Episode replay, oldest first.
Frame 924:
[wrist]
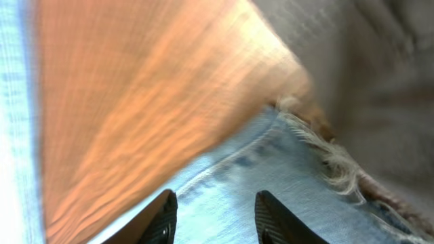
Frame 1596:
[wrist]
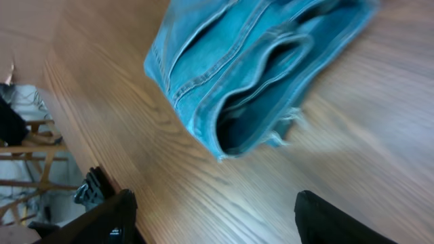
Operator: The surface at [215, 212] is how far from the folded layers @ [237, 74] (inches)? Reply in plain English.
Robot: The folded layers @ [237, 74] and the surface at [215, 212] sit about 8.5 in from each other.
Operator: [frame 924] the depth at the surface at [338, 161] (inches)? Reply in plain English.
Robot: The depth of the surface at [338, 161] is 3.9 in.
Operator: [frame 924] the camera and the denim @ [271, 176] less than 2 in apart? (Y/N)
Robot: N.
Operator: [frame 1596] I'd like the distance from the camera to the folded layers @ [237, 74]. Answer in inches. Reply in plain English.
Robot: The camera sees the folded layers @ [237, 74] at a depth of 8.0 in.
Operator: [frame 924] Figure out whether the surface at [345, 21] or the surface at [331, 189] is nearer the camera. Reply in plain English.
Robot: Between the surface at [331, 189] and the surface at [345, 21], the one closer to the camera is the surface at [345, 21].
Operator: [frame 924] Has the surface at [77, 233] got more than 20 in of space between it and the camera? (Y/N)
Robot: N.
